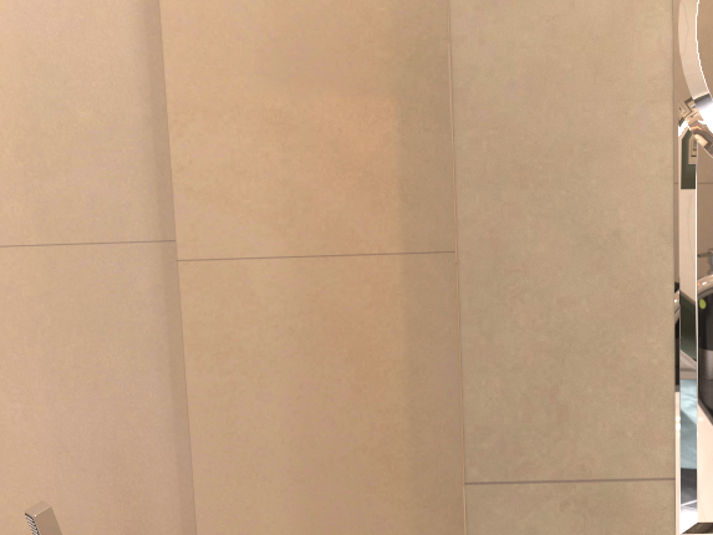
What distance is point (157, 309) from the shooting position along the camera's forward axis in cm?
166

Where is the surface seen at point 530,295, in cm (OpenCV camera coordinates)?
(11, 2, 68)

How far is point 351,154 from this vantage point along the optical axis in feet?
4.71

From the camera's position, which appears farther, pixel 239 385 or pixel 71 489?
pixel 71 489

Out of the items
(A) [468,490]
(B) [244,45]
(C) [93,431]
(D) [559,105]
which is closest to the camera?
(D) [559,105]

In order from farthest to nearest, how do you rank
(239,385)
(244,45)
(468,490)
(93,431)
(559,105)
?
(93,431) → (239,385) → (244,45) → (468,490) → (559,105)

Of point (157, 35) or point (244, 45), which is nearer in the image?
point (244, 45)

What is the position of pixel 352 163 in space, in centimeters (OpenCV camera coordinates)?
(0, -14, 144)

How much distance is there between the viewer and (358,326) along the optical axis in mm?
1484

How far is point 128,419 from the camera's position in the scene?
170 cm

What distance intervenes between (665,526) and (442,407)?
0.80 metres

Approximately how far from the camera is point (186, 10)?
1415 mm

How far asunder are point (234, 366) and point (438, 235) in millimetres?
329

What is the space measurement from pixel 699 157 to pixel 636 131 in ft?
0.13

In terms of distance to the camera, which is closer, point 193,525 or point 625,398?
point 625,398

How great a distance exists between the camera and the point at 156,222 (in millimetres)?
1632

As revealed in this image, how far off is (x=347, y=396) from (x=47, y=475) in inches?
20.8

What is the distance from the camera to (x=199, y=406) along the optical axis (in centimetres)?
153

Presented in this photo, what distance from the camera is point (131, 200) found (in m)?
1.63

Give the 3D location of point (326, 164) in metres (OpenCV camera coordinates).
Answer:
(-0.04, -0.13, 1.44)

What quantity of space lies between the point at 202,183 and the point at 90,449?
1.65 ft

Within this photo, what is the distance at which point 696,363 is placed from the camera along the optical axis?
68 cm

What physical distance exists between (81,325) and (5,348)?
12 centimetres
